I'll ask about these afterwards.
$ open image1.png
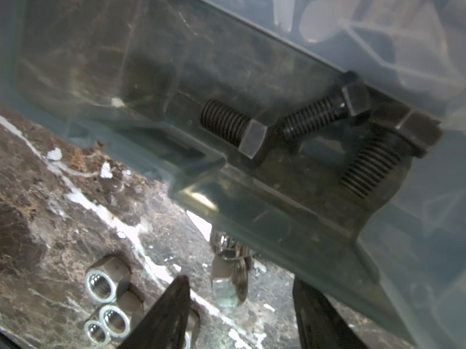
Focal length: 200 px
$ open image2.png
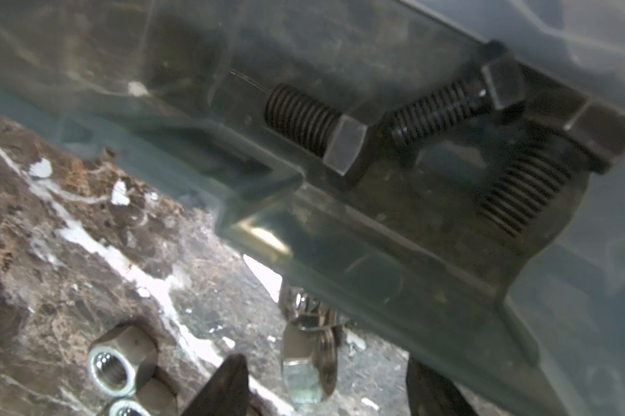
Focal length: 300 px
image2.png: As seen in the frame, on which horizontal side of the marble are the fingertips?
right
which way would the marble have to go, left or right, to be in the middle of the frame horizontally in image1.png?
right
